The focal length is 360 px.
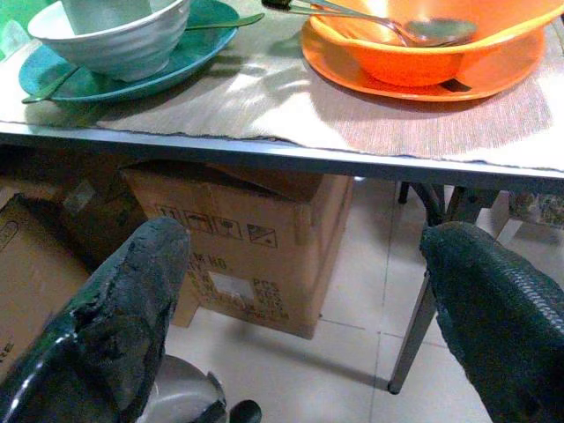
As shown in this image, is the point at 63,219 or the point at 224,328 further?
the point at 224,328

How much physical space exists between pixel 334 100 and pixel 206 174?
0.996 feet

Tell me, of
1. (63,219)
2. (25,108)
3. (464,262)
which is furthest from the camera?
(63,219)

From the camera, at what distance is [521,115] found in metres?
0.269

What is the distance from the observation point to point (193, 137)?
29.6cm

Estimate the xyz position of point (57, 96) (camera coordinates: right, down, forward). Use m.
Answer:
(-0.216, -0.108, 0.343)

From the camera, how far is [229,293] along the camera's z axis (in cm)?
81.4

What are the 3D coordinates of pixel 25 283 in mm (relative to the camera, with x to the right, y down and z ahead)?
(-407, 120, 564)

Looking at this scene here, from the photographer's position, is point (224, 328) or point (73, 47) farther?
point (224, 328)

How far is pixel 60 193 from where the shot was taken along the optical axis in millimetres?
653

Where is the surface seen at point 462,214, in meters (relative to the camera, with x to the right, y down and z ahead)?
(0.170, 0.006, 0.332)

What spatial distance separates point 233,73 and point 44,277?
0.493 m

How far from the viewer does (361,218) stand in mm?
1014

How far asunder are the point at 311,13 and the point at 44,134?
269mm

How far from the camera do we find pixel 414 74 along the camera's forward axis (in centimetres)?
27.3

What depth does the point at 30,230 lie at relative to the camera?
563 mm

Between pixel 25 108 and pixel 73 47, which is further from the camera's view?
pixel 25 108

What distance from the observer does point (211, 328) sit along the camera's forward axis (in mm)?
890

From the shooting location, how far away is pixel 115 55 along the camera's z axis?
0.312m

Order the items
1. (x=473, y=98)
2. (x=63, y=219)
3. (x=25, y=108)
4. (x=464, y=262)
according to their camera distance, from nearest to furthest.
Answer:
(x=464, y=262)
(x=473, y=98)
(x=25, y=108)
(x=63, y=219)

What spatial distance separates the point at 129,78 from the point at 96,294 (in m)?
0.338

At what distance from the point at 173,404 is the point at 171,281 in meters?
0.458

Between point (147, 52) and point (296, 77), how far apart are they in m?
0.139
